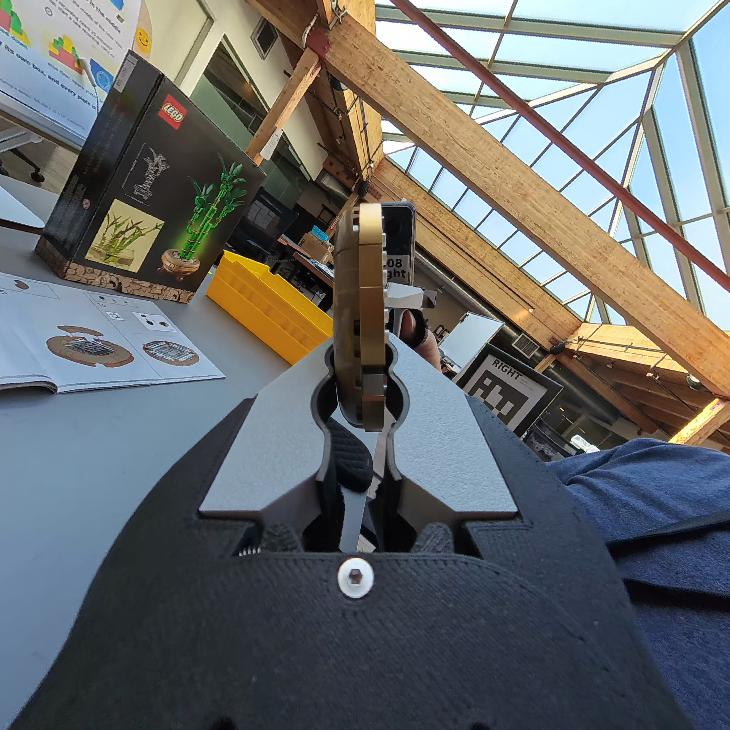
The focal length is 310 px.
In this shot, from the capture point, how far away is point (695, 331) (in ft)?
13.578

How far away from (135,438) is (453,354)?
339.3cm

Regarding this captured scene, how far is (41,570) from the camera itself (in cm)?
16.6

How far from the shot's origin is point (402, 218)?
0.301m

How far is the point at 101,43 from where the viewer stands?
0.386m

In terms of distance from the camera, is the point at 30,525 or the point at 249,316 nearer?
the point at 30,525

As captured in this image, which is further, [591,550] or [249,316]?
[249,316]

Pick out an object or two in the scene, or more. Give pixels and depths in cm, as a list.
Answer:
- open instruction booklet (99, 347): 32.3 cm
- black lego box (150, 185): 38.1 cm

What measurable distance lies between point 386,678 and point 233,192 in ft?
1.875

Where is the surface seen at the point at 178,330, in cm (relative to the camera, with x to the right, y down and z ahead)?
(-27.9, -5.1, 45.8)

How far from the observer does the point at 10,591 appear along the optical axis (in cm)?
15.3

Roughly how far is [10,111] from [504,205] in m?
4.804

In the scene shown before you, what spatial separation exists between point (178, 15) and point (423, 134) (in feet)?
10.784

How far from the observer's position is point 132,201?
0.377 meters

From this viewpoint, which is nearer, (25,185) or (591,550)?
(591,550)

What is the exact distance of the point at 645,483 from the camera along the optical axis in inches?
11.18

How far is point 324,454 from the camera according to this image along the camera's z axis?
7.6cm

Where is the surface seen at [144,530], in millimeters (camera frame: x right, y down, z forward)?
(-44, 33, 61)
